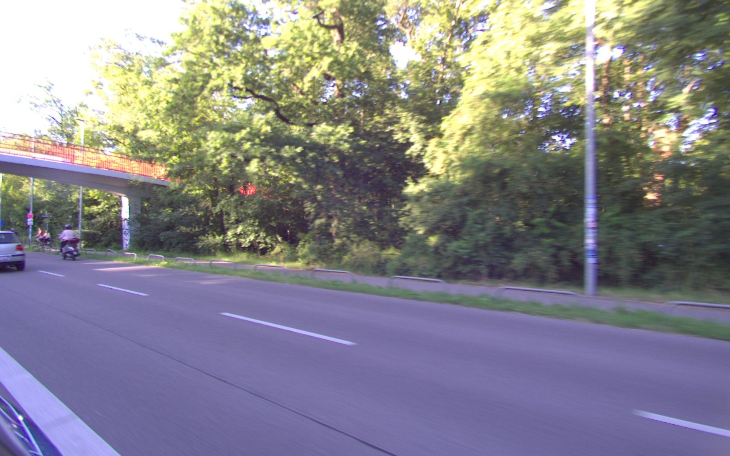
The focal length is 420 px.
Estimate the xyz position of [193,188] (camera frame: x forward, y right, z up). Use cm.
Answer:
(2668, -1112, 249)

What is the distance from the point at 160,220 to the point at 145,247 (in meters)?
4.89

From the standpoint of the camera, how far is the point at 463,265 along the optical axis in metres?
12.5

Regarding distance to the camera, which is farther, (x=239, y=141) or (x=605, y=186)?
(x=239, y=141)

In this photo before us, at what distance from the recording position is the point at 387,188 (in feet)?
55.3

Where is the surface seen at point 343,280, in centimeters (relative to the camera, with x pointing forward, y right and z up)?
(1196, -61, -147)

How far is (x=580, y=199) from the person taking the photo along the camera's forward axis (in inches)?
476

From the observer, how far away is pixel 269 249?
26756 mm

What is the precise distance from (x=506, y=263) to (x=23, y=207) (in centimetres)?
6406

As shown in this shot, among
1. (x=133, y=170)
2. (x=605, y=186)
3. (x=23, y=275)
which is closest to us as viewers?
(x=605, y=186)

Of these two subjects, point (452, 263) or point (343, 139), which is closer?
point (452, 263)

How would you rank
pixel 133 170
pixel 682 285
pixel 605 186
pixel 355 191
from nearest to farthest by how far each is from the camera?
pixel 682 285 < pixel 605 186 < pixel 355 191 < pixel 133 170

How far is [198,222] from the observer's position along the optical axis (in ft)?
78.9

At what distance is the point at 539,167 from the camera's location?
12120 mm

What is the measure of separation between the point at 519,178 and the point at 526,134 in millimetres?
2322

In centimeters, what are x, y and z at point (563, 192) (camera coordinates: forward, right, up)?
(1208, 569, 99)

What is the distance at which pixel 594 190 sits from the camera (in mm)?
11847

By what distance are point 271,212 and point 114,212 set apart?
18877mm

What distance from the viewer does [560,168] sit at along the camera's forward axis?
12192 mm

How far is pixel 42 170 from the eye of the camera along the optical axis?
985 inches

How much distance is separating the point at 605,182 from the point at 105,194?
3636 centimetres

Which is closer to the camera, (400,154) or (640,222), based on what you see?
(640,222)

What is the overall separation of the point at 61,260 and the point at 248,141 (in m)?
12.6
